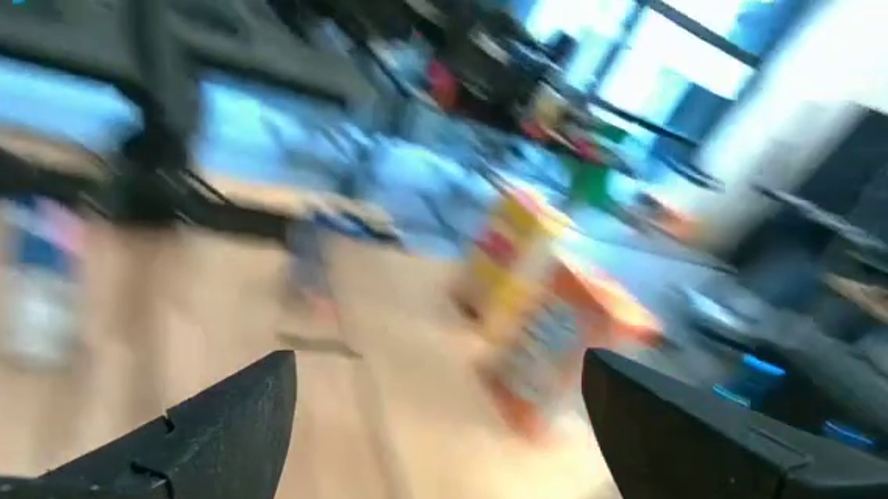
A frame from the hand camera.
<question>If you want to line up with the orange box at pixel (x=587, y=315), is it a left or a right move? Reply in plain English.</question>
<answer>Right.</answer>
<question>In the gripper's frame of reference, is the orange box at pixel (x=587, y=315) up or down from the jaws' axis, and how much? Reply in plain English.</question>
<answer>It's 83 millimeters down in the gripper's frame.</answer>
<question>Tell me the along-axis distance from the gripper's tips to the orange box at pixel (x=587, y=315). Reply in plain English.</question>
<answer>Still 212 millimeters.</answer>
